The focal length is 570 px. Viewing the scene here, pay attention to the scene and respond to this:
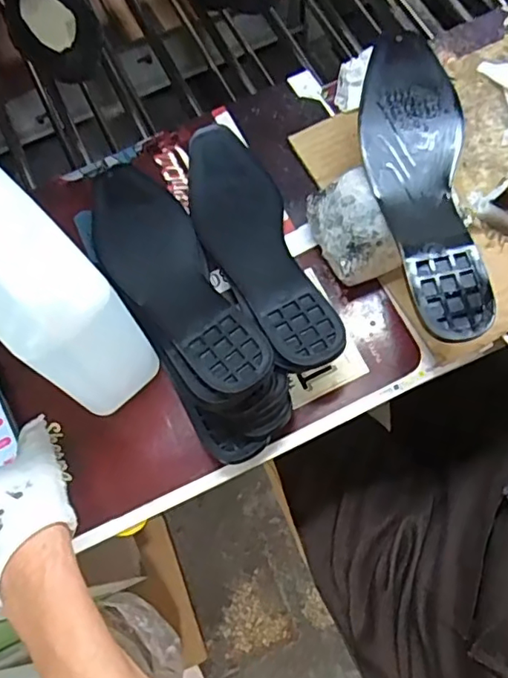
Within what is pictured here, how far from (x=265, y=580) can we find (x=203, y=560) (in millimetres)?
131

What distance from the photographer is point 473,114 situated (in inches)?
21.00

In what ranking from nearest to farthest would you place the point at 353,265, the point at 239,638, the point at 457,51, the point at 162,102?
the point at 353,265, the point at 457,51, the point at 239,638, the point at 162,102

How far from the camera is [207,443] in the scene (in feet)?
1.420

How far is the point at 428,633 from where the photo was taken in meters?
0.434

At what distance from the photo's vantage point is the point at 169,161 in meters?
0.556

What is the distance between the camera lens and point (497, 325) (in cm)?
45.5

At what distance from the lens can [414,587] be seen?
471 mm

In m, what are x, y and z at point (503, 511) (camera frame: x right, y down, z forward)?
(0.181, 0.125, 0.405)

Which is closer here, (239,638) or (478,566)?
(478,566)

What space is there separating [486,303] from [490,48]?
1.054 feet

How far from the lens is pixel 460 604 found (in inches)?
16.01

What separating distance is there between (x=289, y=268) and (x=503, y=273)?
17.7cm

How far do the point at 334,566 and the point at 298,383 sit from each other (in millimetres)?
194

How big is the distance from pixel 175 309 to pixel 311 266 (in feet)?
0.420

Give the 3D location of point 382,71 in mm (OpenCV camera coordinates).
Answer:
(104, -213, 457)

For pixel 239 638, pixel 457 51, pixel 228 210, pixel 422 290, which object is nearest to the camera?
pixel 422 290

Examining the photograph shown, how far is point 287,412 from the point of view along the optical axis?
0.435 m

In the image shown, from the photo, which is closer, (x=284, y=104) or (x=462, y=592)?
(x=462, y=592)

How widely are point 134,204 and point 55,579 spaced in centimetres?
30.8

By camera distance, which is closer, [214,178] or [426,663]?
[426,663]

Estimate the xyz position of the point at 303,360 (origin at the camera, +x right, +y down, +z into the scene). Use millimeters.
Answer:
(36, 16, 413)

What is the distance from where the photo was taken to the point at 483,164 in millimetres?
510
